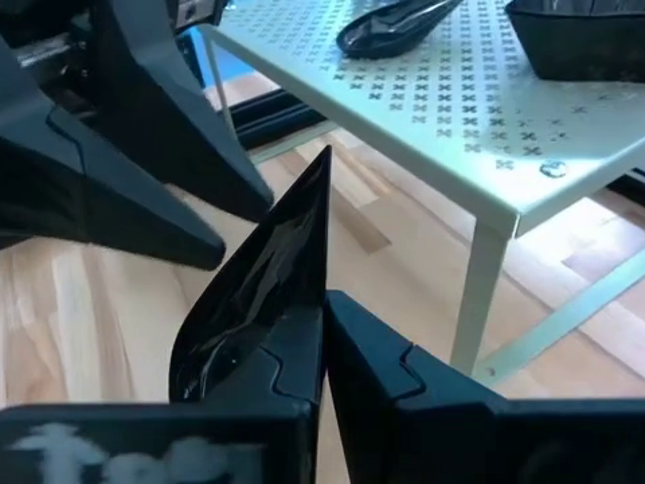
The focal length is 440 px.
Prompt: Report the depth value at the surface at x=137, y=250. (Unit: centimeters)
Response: Approx. 10.7 centimeters

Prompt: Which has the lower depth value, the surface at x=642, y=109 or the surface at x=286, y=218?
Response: The surface at x=286, y=218

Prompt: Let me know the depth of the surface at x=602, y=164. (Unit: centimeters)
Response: Approx. 17.0 centimeters

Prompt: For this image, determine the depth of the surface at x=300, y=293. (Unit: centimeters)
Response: Approx. 10.5 centimeters

